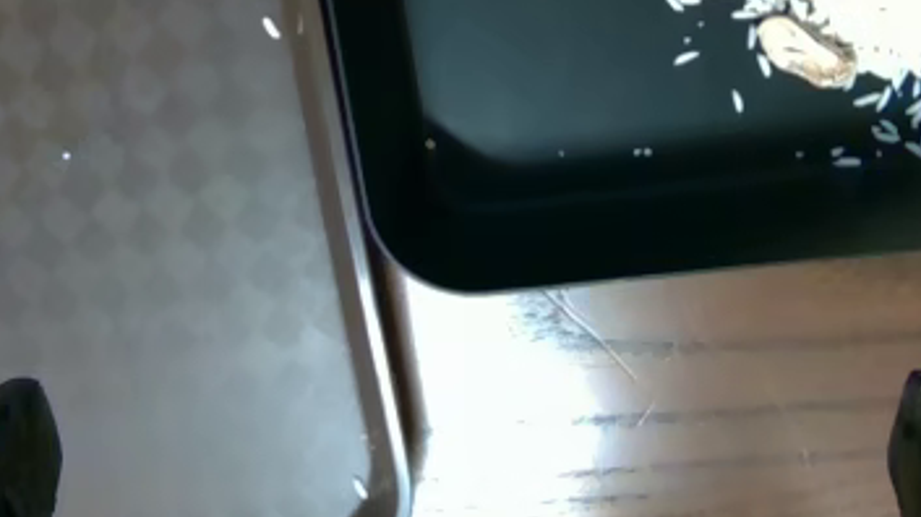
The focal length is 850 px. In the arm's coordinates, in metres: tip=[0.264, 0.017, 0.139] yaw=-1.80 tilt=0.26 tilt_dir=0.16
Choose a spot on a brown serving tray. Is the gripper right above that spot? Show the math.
Brown serving tray: at (22, 249)
Where the gripper would land: (513, 165)
Offset right in the picture ≈ -0.156 m
Offset up in the picture ≈ -0.033 m
Picture right, in the arm's axes = (cos(yaw), sin(yaw)) = (cos(-1.80), sin(-1.80)) = (-0.227, -0.974)
Picture up, in the arm's axes = (-sin(yaw), cos(yaw)) = (0.974, -0.227)
Move = offset right × picture right + offset up × picture up = -0.156 × (-0.227, -0.974) + (-0.033) × (0.974, -0.227) = (0.003, 0.159) m
Goal = tip + move = (0.264, 0.017) + (0.003, 0.159) = (0.267, 0.176) m
Distance to move = √(0.003² + 0.159²) = 0.159 m
Lined up (within 0.02 m)? 0.159 ≥ 0.02, so no
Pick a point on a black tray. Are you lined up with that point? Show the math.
Black tray: at (491, 90)
Where the gripper would land: (513, 165)
Offset right in the picture ≈ -0.006 m
Offset up in the picture ≈ 0.021 m
Picture right, in the arm's axes = (cos(yaw), sin(yaw)) = (cos(-1.80), sin(-1.80)) = (-0.227, -0.974)
Picture up, in the arm's axes = (-sin(yaw), cos(yaw)) = (0.974, -0.227)
Move = offset right × picture right + offset up × picture up = -0.006 × (-0.227, -0.974) + 0.021 × (0.974, -0.227) = (0.022, 0.001) m
Goal = tip + move = (0.264, 0.017) + (0.022, 0.001) = (0.286, 0.018) m
Distance to move = √(0.022² + 0.001²) = 0.022 m
Lined up (within 0.02 m)? 0.022 ≥ 0.02, so no
